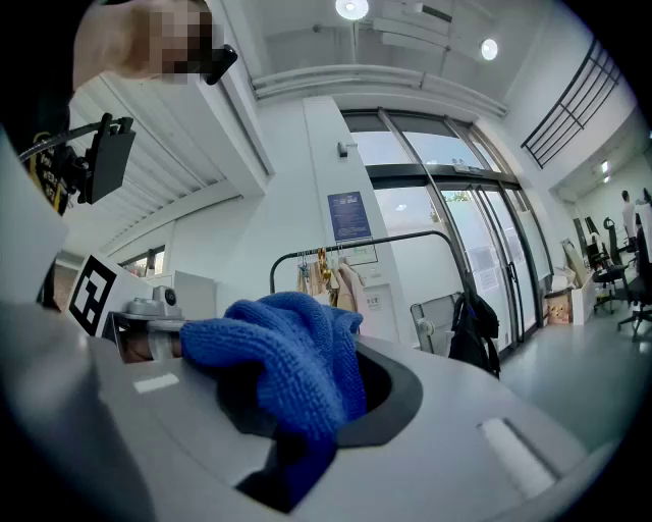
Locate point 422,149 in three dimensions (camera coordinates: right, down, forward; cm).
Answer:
(159.8, -180.2, 197.9)

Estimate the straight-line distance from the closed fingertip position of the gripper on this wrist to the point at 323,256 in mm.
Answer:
662

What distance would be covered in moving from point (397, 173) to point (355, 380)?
2119 mm

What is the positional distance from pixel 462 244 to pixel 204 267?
8.951 feet

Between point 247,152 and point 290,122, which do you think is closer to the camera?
point 247,152

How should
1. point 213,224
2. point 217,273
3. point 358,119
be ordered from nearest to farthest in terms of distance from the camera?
point 217,273 < point 213,224 < point 358,119

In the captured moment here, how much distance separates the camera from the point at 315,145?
153.3 centimetres

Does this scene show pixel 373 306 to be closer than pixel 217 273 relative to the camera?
Yes

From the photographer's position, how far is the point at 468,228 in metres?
1.526

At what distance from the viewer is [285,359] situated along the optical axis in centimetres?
6.1

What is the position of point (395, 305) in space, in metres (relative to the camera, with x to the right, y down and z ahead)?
(0.528, 0.354, 1.071)

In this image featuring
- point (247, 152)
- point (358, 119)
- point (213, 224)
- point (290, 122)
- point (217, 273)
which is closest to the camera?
point (247, 152)

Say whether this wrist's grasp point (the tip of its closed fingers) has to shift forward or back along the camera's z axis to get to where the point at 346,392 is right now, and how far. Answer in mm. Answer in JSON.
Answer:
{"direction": "back", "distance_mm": 42}

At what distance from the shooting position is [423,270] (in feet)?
4.698

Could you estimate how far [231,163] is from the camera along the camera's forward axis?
3.202 feet

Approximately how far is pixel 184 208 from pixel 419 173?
2910 mm

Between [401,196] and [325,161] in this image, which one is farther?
[401,196]

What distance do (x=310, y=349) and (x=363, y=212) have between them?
130.7 centimetres

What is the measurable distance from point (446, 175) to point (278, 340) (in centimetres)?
258.7

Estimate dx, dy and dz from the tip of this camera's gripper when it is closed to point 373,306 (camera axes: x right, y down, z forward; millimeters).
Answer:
(367, 309, 995)

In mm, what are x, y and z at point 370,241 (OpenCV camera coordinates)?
(236, -91, 790)

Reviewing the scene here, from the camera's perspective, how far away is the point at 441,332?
4.003 feet

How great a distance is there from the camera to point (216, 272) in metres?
1.227

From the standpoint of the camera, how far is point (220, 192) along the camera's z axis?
1.358 m

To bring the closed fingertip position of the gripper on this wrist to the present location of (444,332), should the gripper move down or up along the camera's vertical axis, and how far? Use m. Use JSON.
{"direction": "down", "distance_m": 0.691}

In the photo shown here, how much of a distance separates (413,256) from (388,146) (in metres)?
1.869

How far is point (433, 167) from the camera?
65.79 inches
